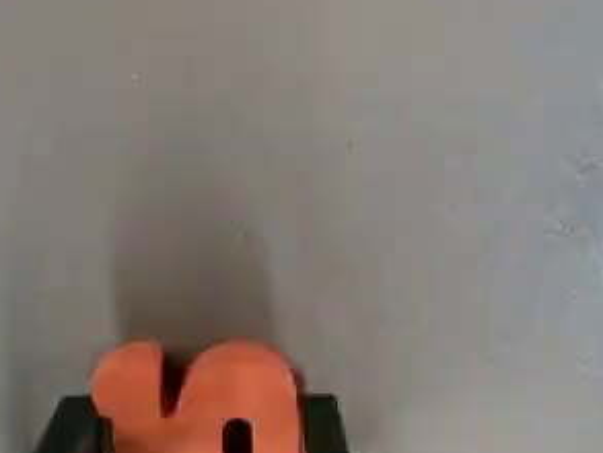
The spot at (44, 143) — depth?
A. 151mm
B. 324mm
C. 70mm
A.
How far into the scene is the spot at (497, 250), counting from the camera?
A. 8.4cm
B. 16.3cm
B.
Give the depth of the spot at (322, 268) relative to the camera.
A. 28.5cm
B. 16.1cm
B.
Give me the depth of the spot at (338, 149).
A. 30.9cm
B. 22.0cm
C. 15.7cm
C.
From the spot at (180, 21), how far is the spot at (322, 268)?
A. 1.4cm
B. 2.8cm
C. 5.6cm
C.
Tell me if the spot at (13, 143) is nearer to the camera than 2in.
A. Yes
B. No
B.
